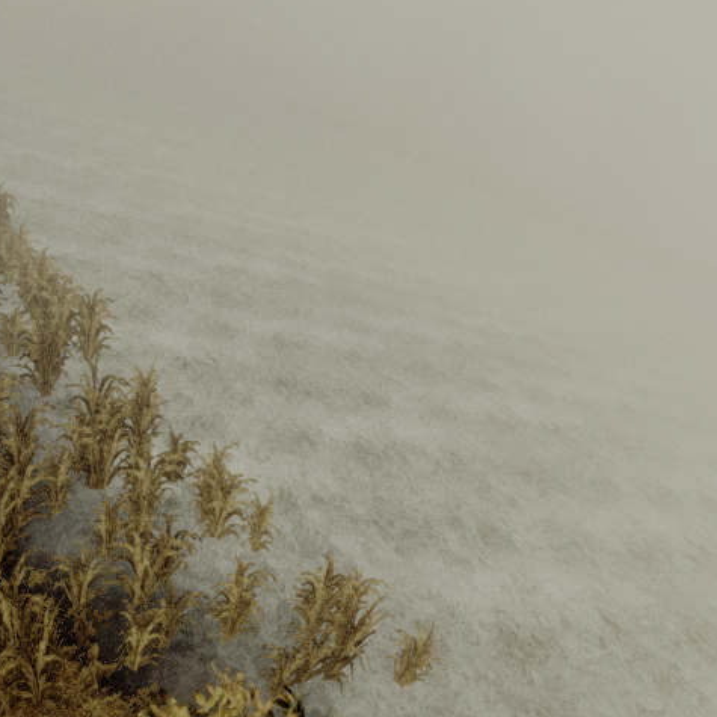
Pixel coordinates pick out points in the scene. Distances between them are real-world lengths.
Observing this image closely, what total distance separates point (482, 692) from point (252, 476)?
5836 mm

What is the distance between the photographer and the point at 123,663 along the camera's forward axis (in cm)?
617

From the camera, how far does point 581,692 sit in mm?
8198

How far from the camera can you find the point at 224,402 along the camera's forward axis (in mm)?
12022

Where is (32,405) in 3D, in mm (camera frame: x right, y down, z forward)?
(-6692, 984, 10060)

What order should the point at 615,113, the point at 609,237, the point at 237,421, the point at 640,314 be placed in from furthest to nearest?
the point at 615,113 → the point at 609,237 → the point at 640,314 → the point at 237,421

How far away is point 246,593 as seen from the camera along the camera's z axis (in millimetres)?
6718

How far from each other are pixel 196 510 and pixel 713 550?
13.6m

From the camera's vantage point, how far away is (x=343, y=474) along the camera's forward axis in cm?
1108

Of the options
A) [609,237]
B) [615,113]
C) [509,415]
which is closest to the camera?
[509,415]

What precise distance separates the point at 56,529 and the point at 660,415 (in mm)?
20814

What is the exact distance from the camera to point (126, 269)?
639 inches

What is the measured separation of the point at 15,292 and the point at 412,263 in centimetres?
1868

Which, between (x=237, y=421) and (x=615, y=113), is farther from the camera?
(x=615, y=113)

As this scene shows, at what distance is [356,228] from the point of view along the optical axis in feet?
97.6

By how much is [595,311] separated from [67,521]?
30.3 metres

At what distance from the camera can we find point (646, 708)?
27.2 ft

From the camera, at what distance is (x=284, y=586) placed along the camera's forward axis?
8.29m

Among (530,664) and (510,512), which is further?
(510,512)

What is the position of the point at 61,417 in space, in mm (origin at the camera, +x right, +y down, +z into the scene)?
(-6108, 1233, 10042)

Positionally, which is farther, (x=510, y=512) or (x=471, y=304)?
(x=471, y=304)
